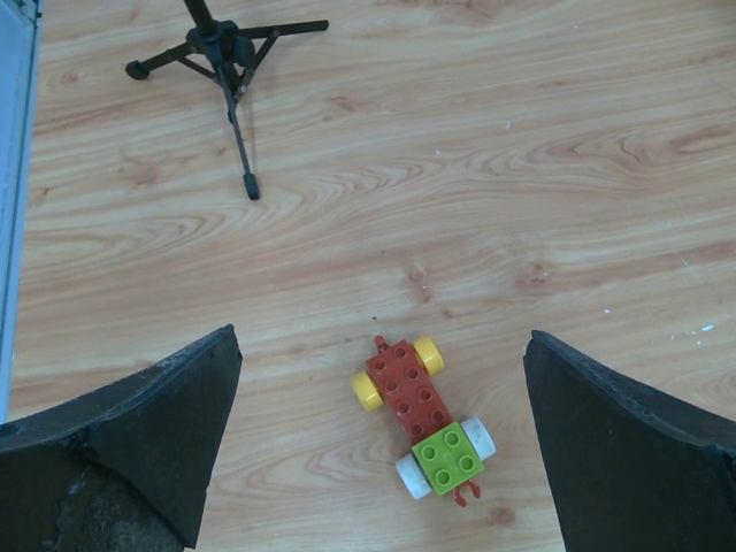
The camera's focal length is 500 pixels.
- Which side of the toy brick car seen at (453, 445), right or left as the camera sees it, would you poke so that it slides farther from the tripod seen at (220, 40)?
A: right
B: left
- B: left
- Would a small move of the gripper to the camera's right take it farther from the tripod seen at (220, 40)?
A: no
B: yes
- B: yes
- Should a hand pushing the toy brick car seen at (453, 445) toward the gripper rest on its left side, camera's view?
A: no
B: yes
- A: no
